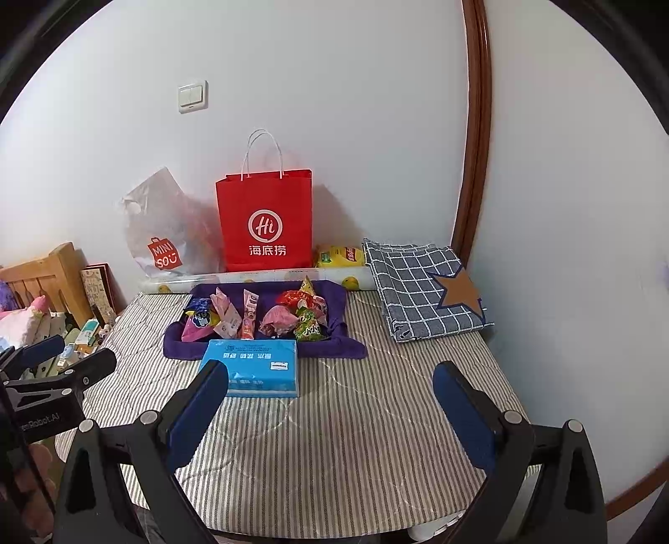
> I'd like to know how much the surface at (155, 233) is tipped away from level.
73 deg
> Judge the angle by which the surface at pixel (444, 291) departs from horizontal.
11 deg
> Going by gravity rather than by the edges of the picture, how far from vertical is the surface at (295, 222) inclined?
2 deg
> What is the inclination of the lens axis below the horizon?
30 deg
